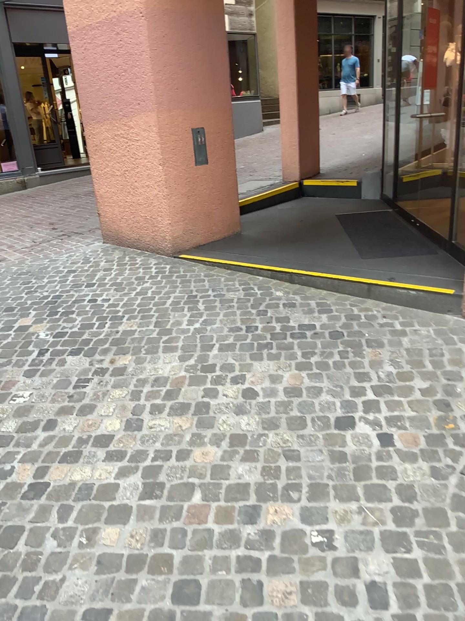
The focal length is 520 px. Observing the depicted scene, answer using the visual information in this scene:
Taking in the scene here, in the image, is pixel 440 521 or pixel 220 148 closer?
pixel 440 521

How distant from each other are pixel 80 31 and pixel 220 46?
1191 millimetres

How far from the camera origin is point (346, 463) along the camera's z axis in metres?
2.05

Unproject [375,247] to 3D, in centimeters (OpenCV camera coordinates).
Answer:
(115, -45, 410)

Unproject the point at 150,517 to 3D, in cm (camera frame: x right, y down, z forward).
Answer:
(-30, 79, 190)

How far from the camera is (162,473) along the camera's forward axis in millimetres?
2100

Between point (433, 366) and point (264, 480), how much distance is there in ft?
3.71

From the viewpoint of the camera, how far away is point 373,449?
6.93 feet

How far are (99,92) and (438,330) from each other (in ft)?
11.0

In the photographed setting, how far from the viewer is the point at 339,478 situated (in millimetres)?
1984

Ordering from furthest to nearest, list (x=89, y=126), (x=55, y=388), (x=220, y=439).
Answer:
(x=89, y=126) → (x=55, y=388) → (x=220, y=439)

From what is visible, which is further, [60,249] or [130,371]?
[60,249]

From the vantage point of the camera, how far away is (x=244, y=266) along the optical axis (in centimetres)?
400

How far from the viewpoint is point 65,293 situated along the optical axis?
12.7 ft

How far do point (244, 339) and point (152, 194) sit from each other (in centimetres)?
192

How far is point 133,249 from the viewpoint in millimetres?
4719

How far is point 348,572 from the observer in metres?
1.63

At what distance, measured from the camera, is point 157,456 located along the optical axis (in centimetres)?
219

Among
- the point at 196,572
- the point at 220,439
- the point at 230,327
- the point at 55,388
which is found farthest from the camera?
the point at 230,327

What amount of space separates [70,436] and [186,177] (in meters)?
2.71

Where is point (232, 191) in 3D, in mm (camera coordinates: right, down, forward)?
(10, -1064, 4898)

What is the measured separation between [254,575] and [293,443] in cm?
63

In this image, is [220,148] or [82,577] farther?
[220,148]
